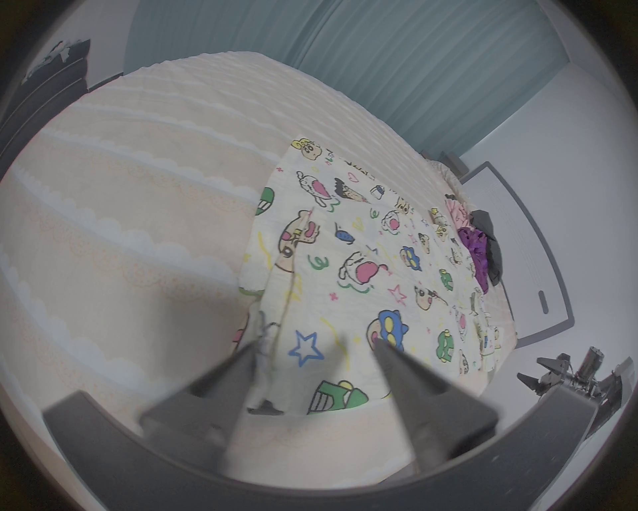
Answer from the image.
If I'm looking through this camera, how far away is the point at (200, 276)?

~0.096 metres

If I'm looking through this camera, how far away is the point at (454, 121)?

~1.042 metres

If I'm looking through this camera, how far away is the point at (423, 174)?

~0.683 metres

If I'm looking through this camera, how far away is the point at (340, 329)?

~0.120 metres

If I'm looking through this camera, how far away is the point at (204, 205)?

~0.118 metres

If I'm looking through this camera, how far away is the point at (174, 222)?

~0.100 metres

